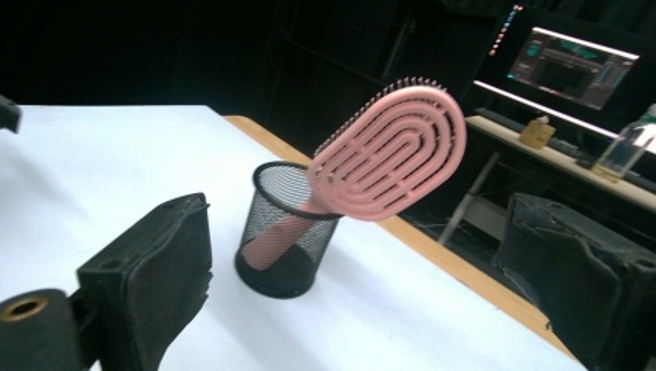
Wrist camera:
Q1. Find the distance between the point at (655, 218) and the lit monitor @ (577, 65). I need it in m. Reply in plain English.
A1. Looks like 0.741 m.

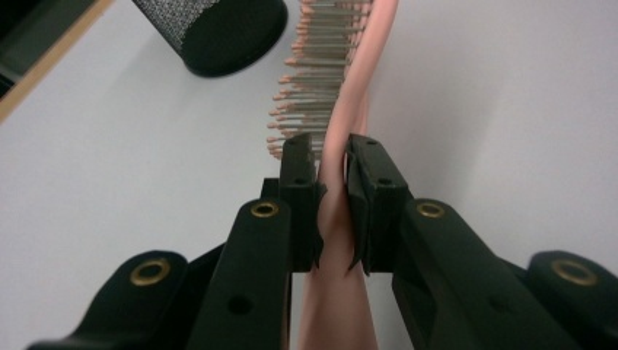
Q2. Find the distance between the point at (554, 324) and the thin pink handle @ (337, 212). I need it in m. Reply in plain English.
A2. Looks like 0.055 m.

